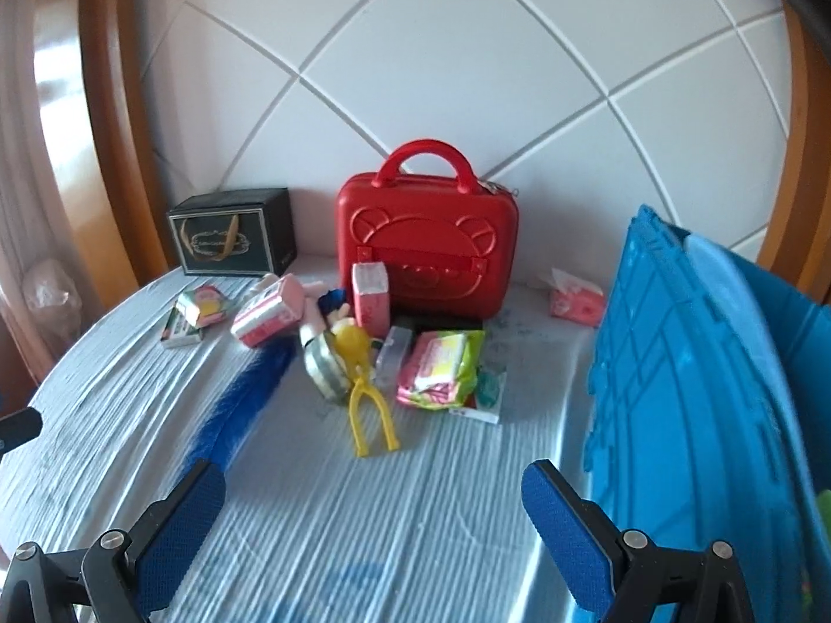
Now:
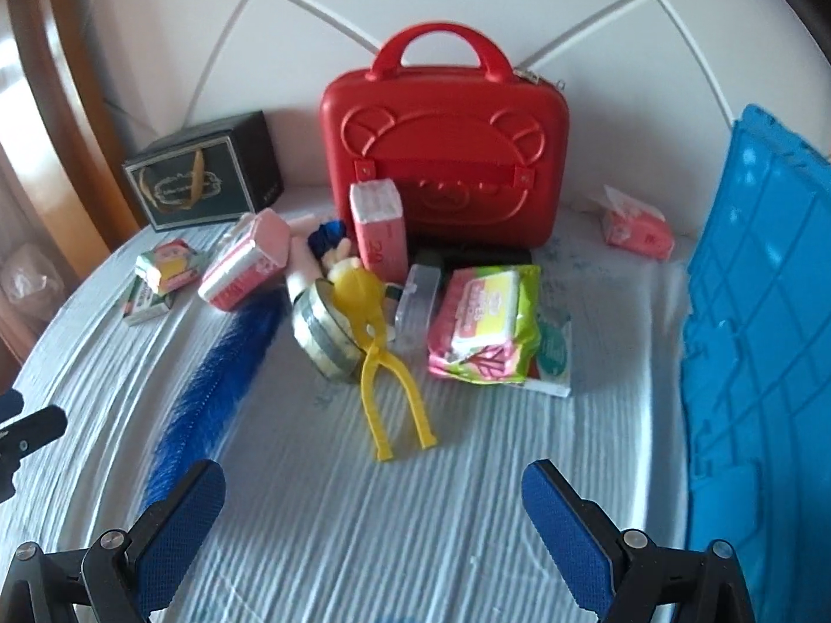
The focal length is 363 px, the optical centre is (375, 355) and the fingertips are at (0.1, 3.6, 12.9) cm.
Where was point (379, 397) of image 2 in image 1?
[362, 415]
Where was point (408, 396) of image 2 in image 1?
[382, 416]
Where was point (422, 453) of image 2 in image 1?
[388, 453]
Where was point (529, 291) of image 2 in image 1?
[472, 348]
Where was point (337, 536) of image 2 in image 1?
[325, 504]
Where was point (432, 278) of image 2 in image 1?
[405, 336]
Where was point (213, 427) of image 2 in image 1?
[239, 426]
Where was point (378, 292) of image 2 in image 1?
[366, 344]
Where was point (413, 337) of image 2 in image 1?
[388, 377]
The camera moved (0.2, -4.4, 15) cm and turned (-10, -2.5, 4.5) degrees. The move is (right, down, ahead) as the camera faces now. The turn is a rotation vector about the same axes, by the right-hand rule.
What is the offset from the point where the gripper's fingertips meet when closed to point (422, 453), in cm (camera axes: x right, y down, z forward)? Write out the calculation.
Same point in image 1: (388, 453)
Lens distortion: small
With the camera's turn undone = (388, 453) rotated by (10, 2.5, -4.5) degrees = (408, 386)
Disparity in y = 386 - 453 = -67 px
Pixels from centre = 386 - 355 = 31 px
Depth = (focal length * move down - pixels from centre * move ahead) / disparity = (363 * (-4.4) - 31 * 15) / (-67) = (-1597.2 - 465) / (-67) = -2062.2 / (-67) = 30.8 cm
Right of the camera ≈ 4.0 cm
Down from the camera ≈ 8.6 cm
From the fingertips = (right, down, depth) - fingertips = (4.0, 8.6, 30.8) - (0.1, 3.6, 12.9) = (3.9, 5.0, 17.9) cm
Would the fingertips close on that exact spot? no
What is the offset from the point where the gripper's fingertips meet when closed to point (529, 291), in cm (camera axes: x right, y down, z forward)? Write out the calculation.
Same point in image 1: (472, 348)
Lens distortion: too large to triangulate
Estimated depth ≈ 32.6 cm
Right of the camera ≈ 14.9 cm
Down from the camera ≈ -6.3 cm
From the fingertips = (right, down, depth) - fingertips = (14.9, -6.3, 32.6) - (0.1, 3.6, 12.9) = (14.8, -9.9, 19.7) cm
Would the fingertips close on that exact spot? no
